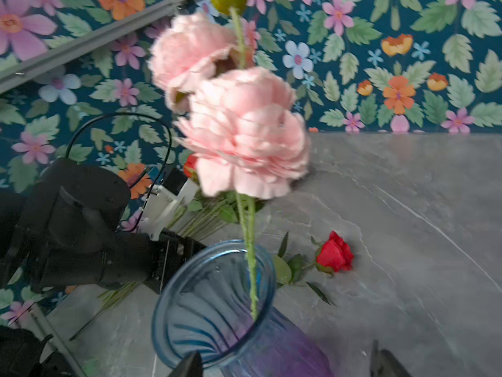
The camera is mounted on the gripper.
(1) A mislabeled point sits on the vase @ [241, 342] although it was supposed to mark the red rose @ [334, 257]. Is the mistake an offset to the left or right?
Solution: Left.
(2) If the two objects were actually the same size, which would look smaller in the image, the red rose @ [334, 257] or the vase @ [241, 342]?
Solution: The red rose.
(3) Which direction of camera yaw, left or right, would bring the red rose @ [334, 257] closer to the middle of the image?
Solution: Right.
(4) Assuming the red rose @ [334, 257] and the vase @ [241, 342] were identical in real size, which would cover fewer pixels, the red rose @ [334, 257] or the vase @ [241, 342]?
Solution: The red rose.
